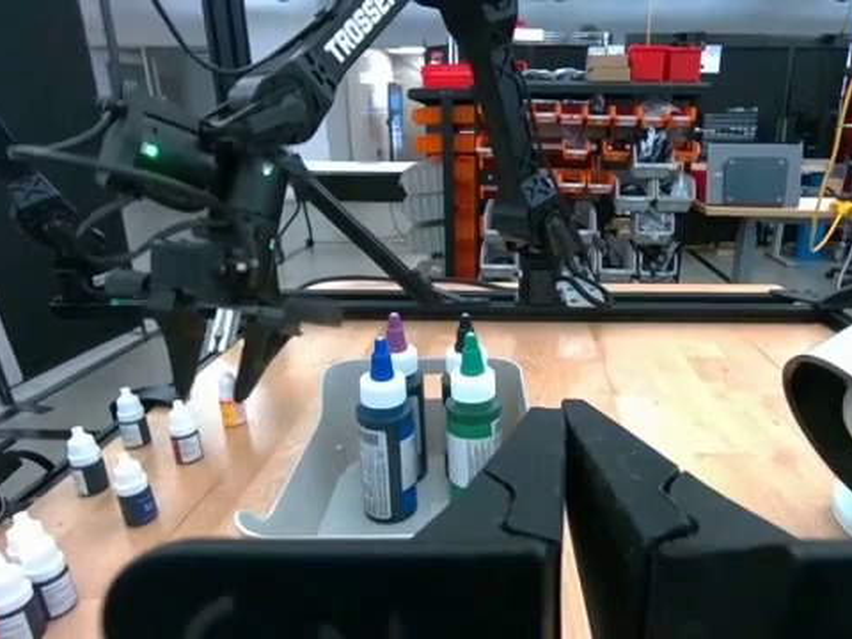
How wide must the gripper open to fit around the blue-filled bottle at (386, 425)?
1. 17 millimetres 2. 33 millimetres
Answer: 2. 33 millimetres
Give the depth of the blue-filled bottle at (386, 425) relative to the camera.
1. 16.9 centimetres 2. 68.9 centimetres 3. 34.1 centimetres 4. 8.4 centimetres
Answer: 3. 34.1 centimetres
